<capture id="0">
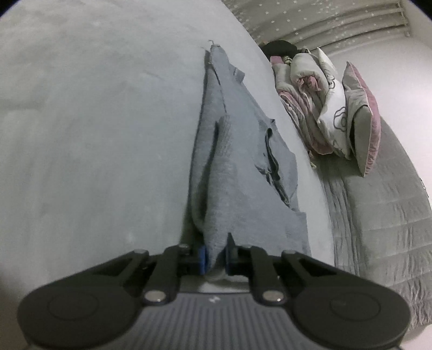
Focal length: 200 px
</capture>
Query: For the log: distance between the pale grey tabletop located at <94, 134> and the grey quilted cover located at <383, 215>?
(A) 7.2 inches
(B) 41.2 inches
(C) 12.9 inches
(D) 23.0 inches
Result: B
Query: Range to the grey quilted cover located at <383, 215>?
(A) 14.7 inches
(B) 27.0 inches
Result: B
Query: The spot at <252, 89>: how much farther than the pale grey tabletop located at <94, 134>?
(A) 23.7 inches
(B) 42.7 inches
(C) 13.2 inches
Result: C
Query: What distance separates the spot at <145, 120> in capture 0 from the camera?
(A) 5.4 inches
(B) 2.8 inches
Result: A
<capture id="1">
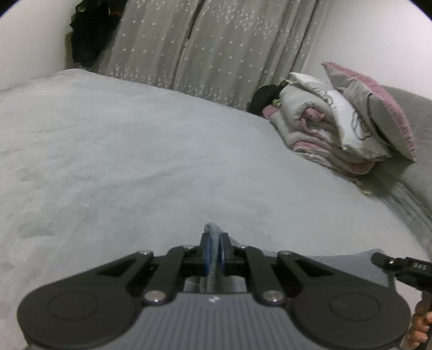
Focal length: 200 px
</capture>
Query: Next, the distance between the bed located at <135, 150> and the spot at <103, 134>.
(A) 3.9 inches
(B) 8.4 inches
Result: A
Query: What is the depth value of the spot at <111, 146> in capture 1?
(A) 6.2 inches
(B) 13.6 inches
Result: B
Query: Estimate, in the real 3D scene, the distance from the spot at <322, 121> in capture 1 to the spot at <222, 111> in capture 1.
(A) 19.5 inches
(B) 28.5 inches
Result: A
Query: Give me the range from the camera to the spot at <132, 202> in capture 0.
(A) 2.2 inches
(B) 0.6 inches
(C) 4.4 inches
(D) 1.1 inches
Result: C
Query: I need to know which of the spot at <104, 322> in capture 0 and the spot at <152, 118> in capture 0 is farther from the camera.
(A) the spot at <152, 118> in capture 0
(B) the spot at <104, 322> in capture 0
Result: A
